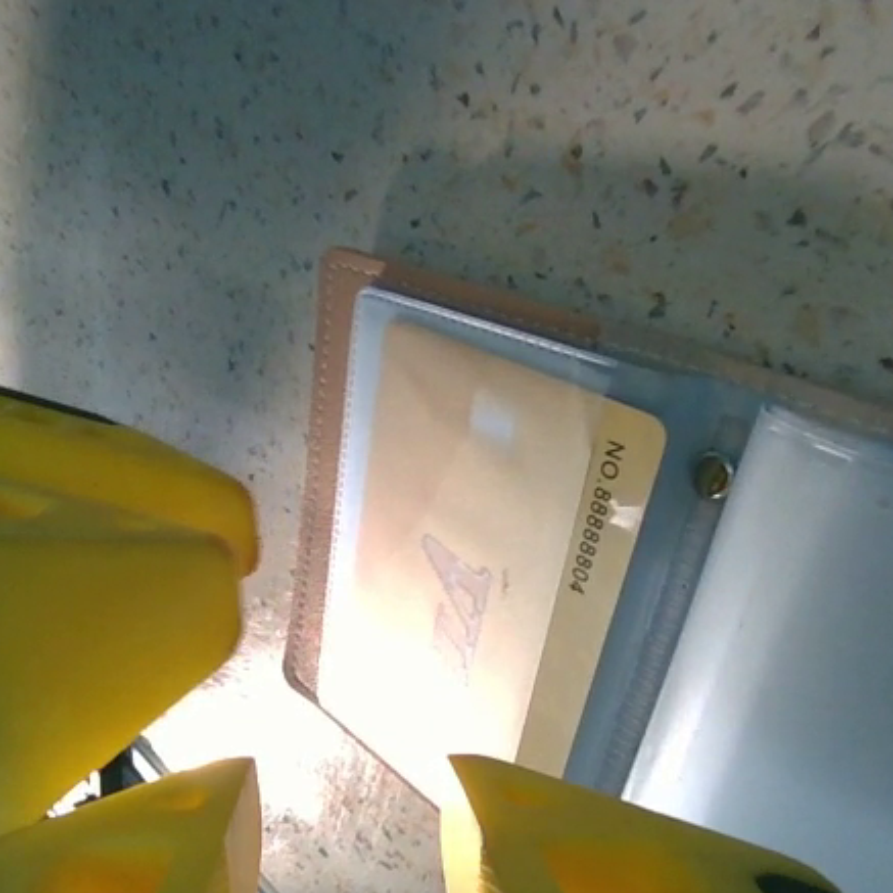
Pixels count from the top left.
- the tan card @ (479,554) lateral side: right
- jaw tip to the holder @ (336,471) distance: 3.1 inches
- EE-frame vertical error the tan card @ (479,554): 0.2 inches up
